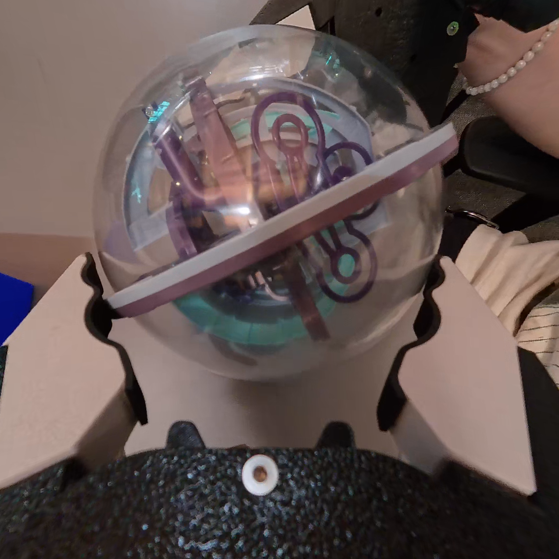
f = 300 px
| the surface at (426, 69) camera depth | 0.167 m |
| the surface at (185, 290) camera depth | 0.079 m |
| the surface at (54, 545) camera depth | 0.041 m |
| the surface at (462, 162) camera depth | 0.333 m |
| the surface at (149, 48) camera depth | 0.252 m |
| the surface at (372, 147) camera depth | 0.099 m |
